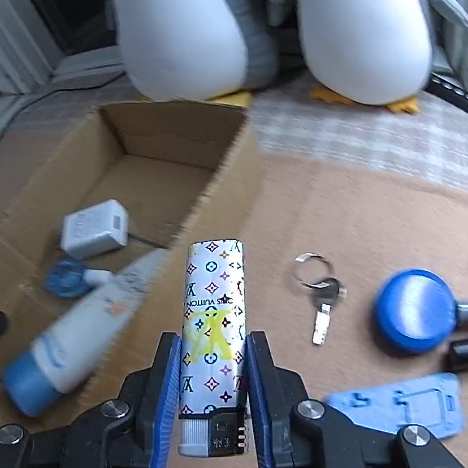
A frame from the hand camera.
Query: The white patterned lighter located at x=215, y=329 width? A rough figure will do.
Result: 2 centimetres
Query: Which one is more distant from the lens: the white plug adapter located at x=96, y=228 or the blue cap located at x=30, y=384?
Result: the white plug adapter
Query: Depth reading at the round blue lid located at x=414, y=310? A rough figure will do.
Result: 17 centimetres
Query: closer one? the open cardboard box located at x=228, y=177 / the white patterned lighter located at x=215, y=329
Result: the white patterned lighter
